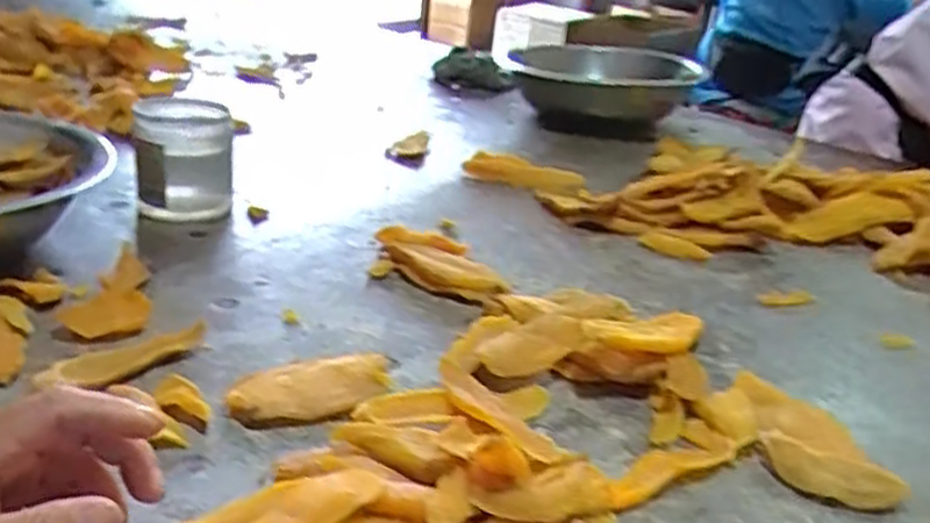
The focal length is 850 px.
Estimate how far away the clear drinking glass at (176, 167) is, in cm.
76.4
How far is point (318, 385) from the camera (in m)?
0.514
